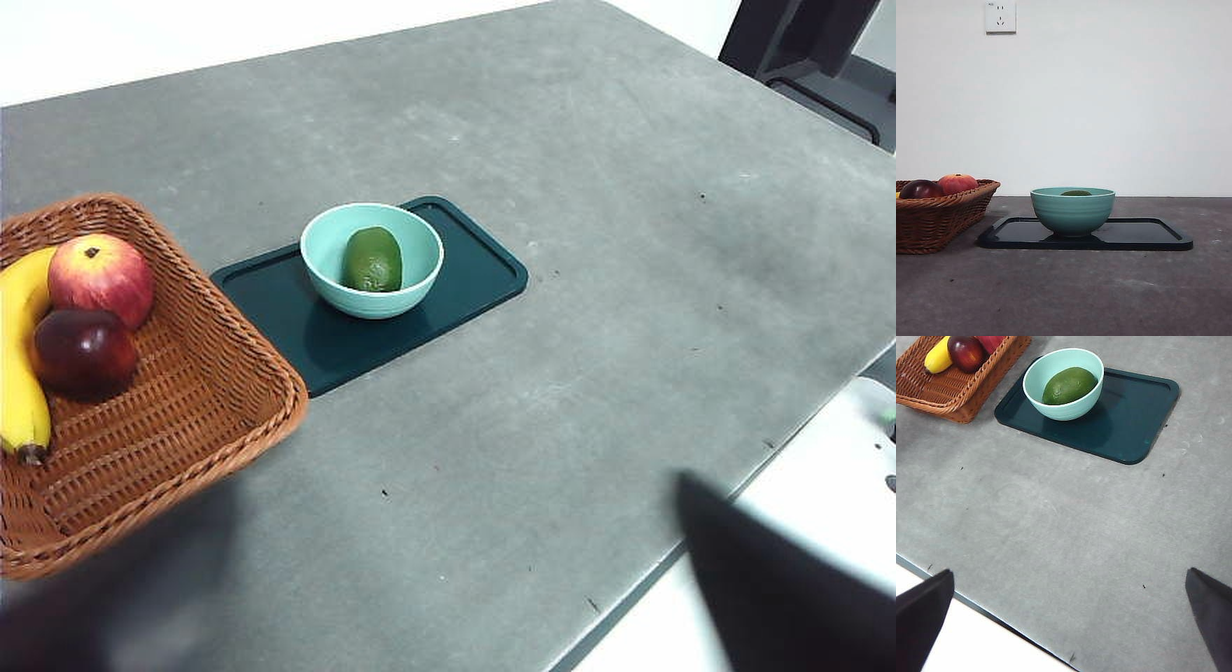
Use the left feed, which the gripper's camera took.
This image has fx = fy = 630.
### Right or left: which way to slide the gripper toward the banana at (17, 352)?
Left.

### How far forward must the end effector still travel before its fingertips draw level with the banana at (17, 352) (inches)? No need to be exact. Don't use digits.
Twelve inches.

